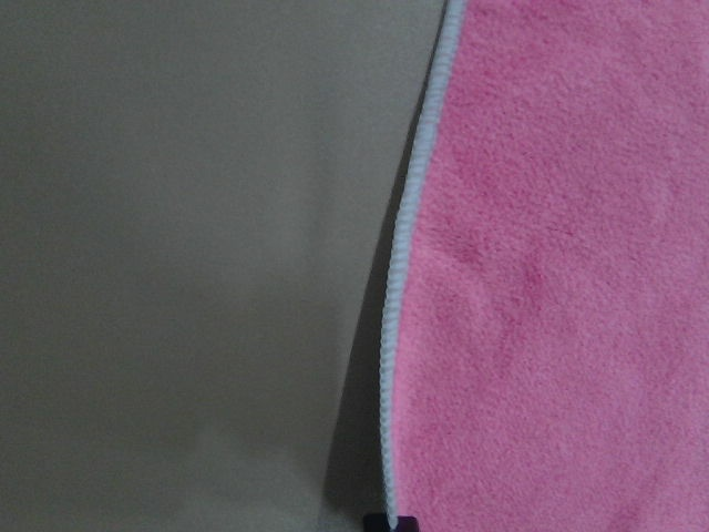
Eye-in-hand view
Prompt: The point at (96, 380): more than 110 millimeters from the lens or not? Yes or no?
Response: Yes.

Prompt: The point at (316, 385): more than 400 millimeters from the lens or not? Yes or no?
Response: No.

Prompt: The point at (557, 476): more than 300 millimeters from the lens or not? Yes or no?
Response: No.

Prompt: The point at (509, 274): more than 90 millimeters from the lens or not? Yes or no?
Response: Yes.

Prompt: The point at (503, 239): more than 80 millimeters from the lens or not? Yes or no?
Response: Yes.

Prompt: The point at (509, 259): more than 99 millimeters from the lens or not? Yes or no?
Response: Yes.

